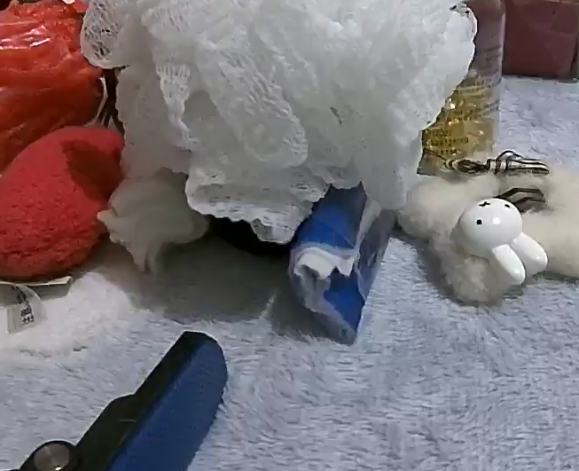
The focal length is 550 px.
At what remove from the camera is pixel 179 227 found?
0.473 feet

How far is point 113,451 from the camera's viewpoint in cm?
7.8

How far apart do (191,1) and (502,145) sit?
0.133m

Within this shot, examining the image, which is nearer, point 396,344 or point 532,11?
point 396,344

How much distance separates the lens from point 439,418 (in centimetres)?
9.9

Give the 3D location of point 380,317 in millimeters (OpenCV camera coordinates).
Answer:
(21, 19, 125)

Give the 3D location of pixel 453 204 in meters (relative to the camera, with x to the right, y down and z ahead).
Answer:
(0.043, -0.008, 0.141)

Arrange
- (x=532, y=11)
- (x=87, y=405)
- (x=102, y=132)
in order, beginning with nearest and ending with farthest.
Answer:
(x=87, y=405) < (x=102, y=132) < (x=532, y=11)

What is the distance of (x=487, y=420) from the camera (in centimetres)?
9.6

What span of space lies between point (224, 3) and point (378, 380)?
0.260 ft

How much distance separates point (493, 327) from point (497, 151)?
9.0 centimetres

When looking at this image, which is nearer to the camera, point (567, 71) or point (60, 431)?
point (60, 431)

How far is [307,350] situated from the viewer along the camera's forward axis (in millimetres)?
119

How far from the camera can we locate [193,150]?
107 mm

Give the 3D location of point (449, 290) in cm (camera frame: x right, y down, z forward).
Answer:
(3.8, 1.4, 12.8)

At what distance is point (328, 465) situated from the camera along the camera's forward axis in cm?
9.5

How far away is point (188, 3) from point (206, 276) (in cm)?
7.3

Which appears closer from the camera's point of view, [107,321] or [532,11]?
[107,321]

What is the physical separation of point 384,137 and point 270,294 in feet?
0.172

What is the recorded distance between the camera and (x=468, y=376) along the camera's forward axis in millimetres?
106

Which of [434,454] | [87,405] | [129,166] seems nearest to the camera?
[434,454]

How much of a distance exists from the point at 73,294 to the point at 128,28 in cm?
7.3

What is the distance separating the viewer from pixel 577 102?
21.1 cm
